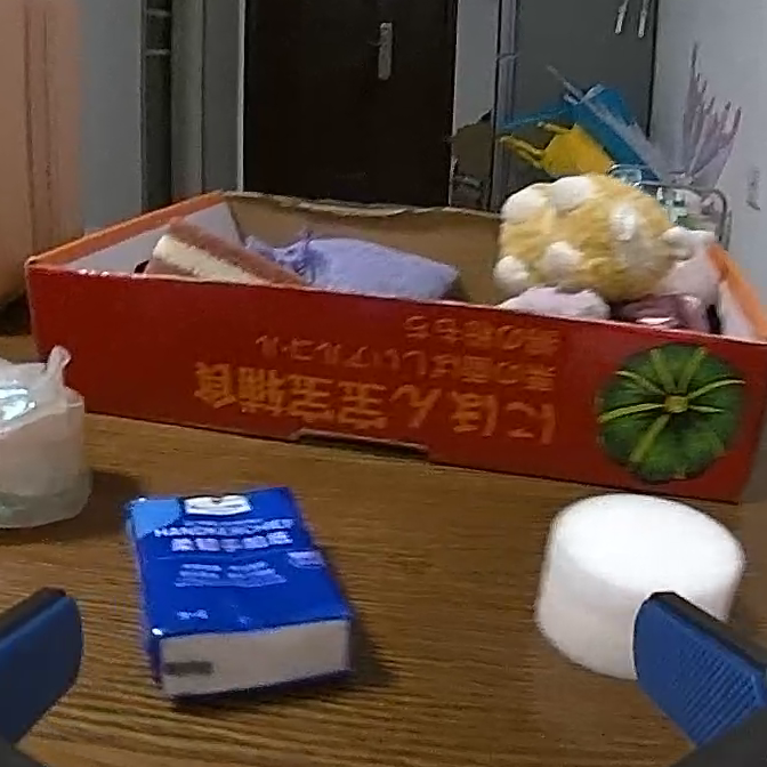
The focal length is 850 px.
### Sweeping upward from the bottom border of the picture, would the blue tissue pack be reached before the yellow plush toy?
yes

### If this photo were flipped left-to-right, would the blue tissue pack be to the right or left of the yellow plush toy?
right

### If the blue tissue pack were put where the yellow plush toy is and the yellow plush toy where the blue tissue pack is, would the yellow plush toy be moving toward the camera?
yes

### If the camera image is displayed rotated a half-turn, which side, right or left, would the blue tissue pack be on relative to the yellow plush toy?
right

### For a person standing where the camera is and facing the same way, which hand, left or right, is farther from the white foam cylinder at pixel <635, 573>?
left

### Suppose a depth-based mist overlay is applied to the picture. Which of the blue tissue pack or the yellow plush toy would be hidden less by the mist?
the blue tissue pack

